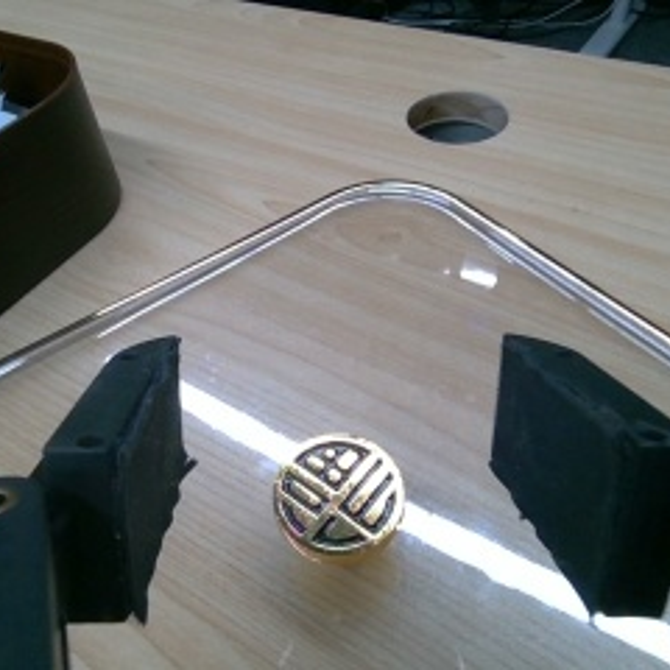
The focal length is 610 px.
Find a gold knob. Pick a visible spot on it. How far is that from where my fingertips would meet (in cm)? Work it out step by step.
Where the fingertips would meet: pixel (334, 370), depth ≈ 11.2 cm
Gold knob: pixel (339, 484), depth ≈ 15.1 cm
Ahead = object depth − fingertip depth = 15.1 − 11.2 = 3.9 cm
Right of the fingertips ≈ 0.4 cm
Down from the fingertips ≈ 3.1 cm
Straight-line distance = √(ahead² + right² + down²) = √(3.9² + 0.4² + 3.1²) = 5.0 cm
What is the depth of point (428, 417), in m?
0.196
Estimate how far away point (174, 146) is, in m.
0.318
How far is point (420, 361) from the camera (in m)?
0.210
